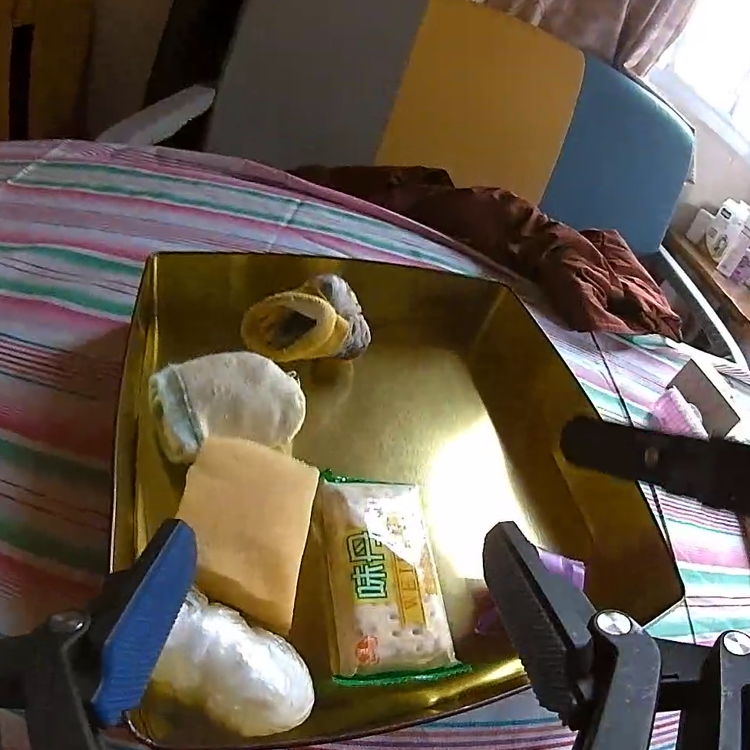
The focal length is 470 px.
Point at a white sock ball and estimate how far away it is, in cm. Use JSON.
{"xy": [225, 401], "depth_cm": 22.7}
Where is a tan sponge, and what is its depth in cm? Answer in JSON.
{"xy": [249, 526], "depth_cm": 18.5}
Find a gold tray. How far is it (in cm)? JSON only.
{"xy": [493, 353], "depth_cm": 37.1}
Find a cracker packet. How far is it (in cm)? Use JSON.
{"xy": [389, 579], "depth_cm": 19.4}
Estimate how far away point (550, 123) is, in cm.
82.7
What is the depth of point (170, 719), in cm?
14.6
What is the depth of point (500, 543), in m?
0.104
